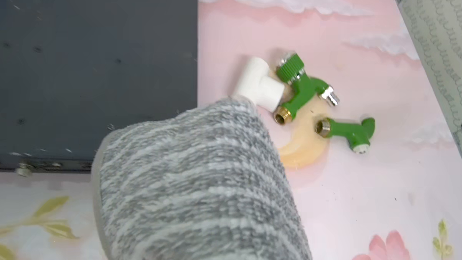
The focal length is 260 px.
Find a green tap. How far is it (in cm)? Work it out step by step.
Location: (309, 86)
Edge pixels: (287, 55), (304, 104)
Apparent size = √((304 − 287)² + (104 − 55)²) = 52 px
Real size ≈ 6.6 cm
Depth = focal length × real size ÷ apparent size = 260 × 6.6 ÷ 52 = 33.0 cm
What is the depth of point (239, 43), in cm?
36.1
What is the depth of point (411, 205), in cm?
37.5
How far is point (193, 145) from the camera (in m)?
0.100
